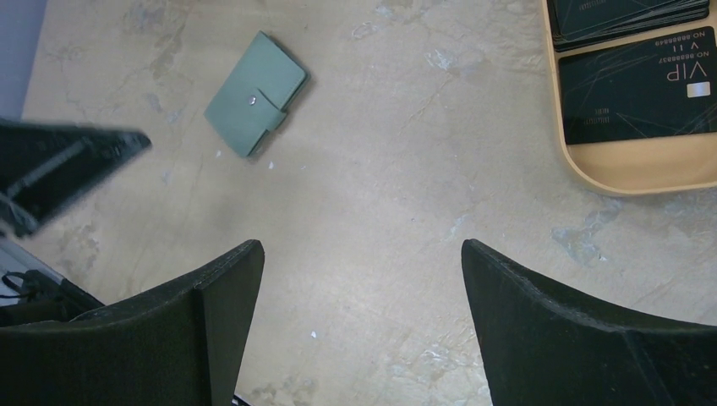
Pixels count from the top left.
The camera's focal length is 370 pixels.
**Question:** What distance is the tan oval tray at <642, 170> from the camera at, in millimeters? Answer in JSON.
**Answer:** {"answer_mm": 235}

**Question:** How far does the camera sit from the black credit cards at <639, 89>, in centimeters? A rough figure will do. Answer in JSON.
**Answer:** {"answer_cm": 24}

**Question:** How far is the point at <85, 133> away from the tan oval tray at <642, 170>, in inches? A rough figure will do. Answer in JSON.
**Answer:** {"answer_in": 14}

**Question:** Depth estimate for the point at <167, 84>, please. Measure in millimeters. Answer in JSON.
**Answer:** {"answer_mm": 425}

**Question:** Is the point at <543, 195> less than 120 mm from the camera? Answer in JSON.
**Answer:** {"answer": false}

